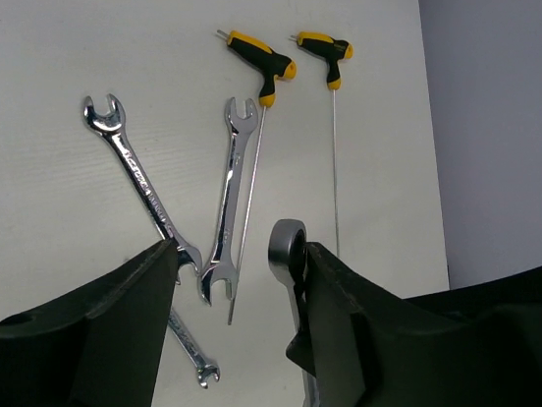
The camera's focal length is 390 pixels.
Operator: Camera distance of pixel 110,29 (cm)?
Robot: Approximately 26.4 cm.
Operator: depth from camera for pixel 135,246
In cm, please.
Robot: The depth is 27.8 cm.
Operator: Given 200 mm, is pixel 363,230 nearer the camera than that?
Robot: No.
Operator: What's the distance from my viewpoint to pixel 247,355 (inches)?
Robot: It's about 13.8 in away.
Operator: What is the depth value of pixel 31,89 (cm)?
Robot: The depth is 23.2 cm.
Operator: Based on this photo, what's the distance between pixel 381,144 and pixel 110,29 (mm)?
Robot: They're about 344 mm apart.
